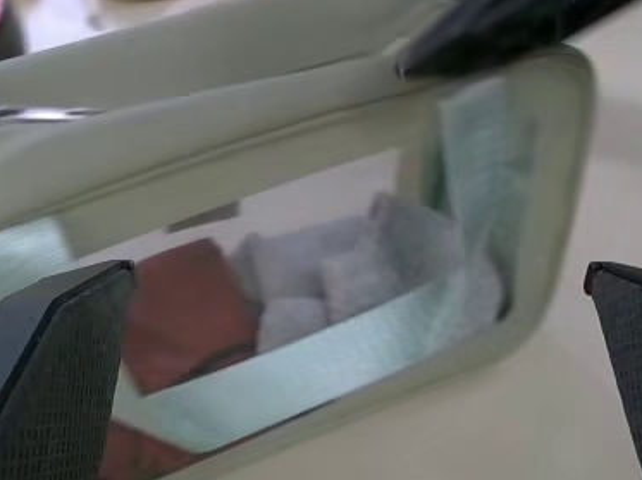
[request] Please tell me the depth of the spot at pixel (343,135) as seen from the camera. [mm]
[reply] Looks like 194 millimetres.
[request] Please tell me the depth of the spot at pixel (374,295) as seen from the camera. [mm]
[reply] Looks like 264 millimetres.
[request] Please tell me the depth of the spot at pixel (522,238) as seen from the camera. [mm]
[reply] Looks like 263 millimetres.
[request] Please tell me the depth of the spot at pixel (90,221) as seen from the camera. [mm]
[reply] Looks like 179 millimetres.
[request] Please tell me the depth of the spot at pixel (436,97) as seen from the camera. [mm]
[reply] Looks like 199 millimetres.
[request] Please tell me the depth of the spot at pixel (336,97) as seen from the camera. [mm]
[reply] Looks like 188 millimetres.
